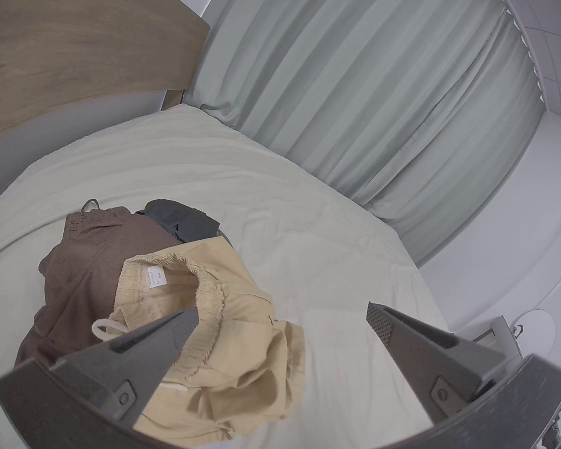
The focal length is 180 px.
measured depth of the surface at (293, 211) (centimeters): 68
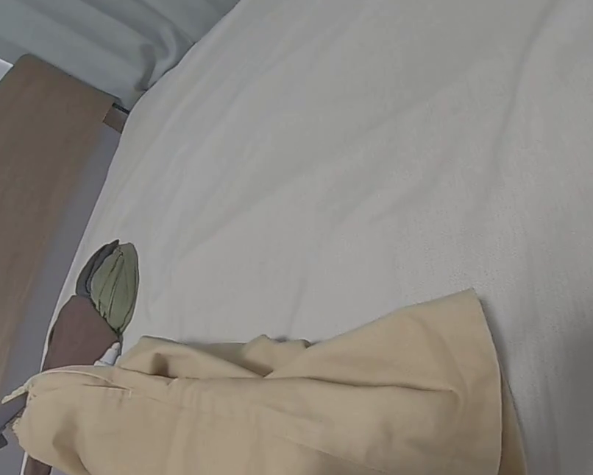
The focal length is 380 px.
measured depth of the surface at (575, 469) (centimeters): 12
